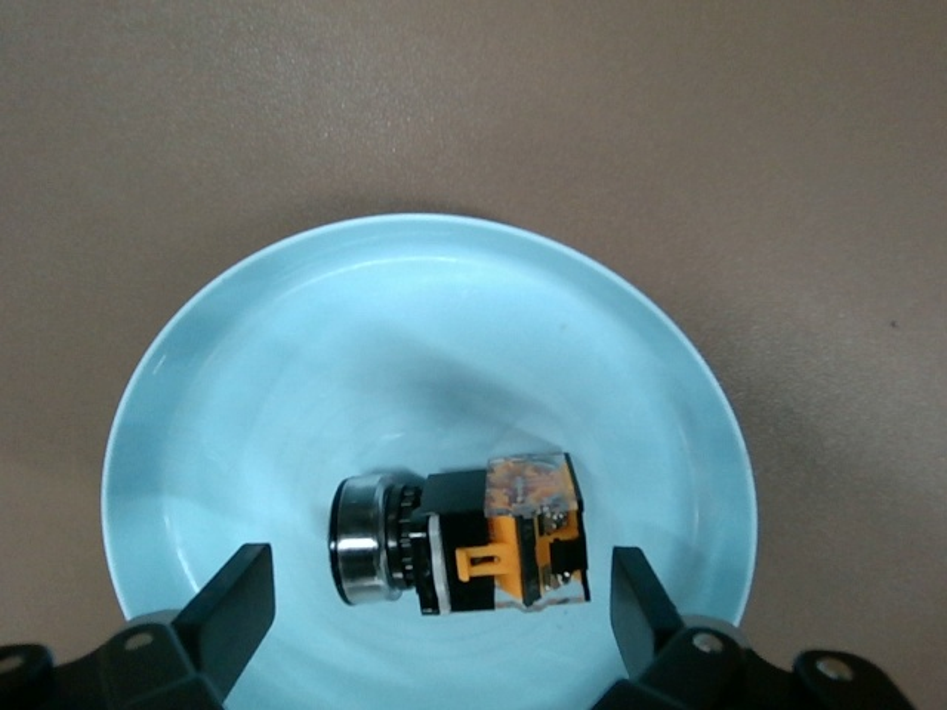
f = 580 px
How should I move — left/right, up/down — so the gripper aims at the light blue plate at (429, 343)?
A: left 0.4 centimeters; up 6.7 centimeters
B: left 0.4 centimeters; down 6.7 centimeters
A

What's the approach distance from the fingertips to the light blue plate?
0.7 centimeters.

